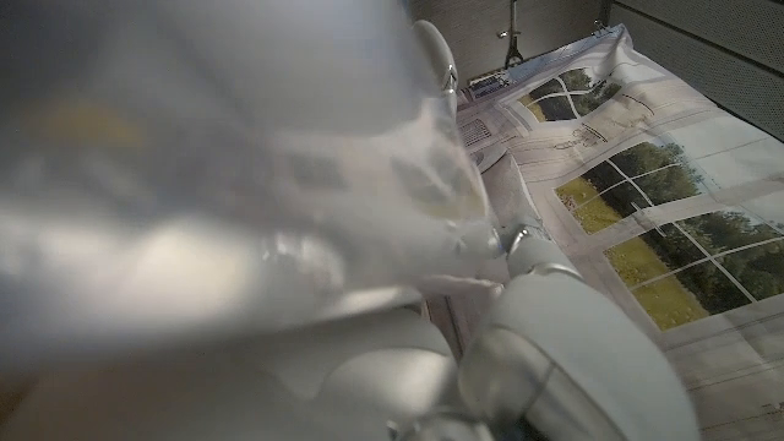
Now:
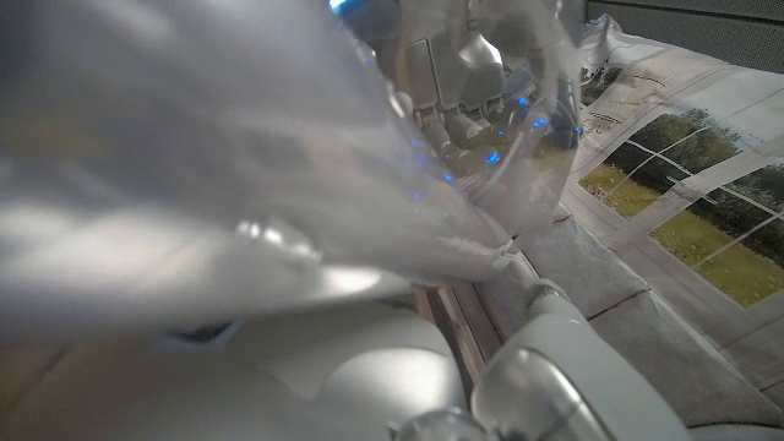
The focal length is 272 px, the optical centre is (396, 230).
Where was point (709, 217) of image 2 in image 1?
[656, 247]
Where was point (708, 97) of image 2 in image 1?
[688, 135]
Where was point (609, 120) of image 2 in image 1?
[597, 136]
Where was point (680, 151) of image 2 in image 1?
[649, 181]
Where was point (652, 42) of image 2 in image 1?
[656, 66]
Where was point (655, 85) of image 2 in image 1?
[646, 111]
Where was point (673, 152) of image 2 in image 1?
[643, 180]
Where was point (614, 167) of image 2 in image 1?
[589, 182]
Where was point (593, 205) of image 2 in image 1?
[562, 214]
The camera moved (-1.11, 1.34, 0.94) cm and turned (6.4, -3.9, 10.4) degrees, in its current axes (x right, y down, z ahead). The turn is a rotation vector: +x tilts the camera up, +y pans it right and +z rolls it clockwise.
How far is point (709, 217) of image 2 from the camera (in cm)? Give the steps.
Same point in image 1: (656, 247)
Lens distortion: small
Corrected for the turn = (656, 247) rotated by (-6.4, 3.9, -10.4) degrees = (696, 227)
Shift in x = 696 - 709 = -13 px
Pixels from centre = 696 - 396 = 300 px
Depth = (focal length * move right - pixels from centre * move ahead) / shift = (272 * (-1.11) - 300 * 0.94) / (-13) = (-301.92 - 282) / (-13) = -583.92 / (-13) = 44.9 cm
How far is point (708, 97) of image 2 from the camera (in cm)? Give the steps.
Same point in image 1: (688, 135)
Lens distortion: small, but non-square pixels can throw off triangulation
Depth by eye: about 57.0 cm
